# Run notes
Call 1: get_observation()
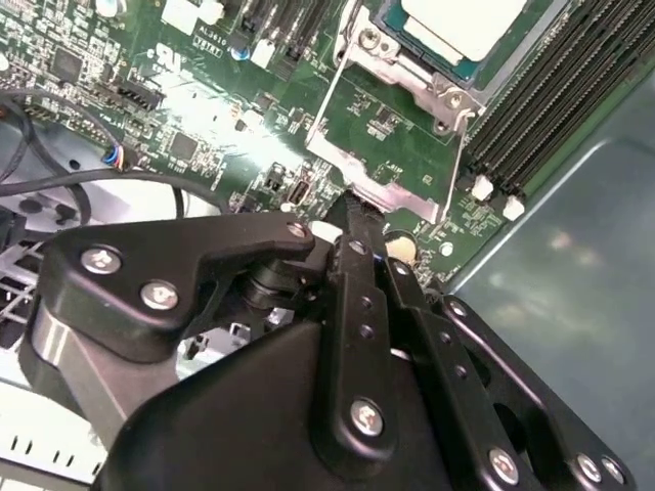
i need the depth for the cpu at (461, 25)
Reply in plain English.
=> Roughly 0.16 m.
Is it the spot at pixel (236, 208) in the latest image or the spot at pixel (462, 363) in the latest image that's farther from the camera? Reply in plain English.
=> It would be the spot at pixel (236, 208) in the latest image.
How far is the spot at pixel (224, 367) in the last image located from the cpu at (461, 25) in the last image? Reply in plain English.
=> Looks like 0.16 m.
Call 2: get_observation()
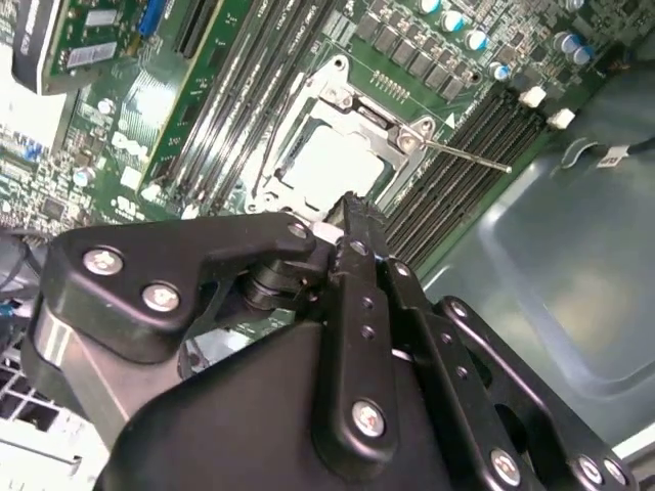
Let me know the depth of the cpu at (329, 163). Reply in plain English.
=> 0.22 m from the camera.
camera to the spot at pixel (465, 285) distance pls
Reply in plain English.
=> 0.23 m from the camera.
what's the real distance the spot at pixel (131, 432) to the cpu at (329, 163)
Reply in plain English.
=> Approximately 0.18 m.
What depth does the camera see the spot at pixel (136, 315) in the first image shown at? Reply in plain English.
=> Depth: 0.06 m.
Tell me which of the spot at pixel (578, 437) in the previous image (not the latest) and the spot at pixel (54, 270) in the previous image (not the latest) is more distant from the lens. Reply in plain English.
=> The spot at pixel (578, 437) in the previous image (not the latest) is the farther one.
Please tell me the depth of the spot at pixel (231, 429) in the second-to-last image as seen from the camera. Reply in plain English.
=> Its depth is about 0.06 m.
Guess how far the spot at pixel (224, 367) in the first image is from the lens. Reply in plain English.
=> About 0.07 m.
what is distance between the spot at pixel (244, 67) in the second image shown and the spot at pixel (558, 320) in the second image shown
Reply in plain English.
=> approx 0.18 m
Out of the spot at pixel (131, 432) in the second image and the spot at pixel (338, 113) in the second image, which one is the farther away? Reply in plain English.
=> The spot at pixel (338, 113) in the second image lies farther out.
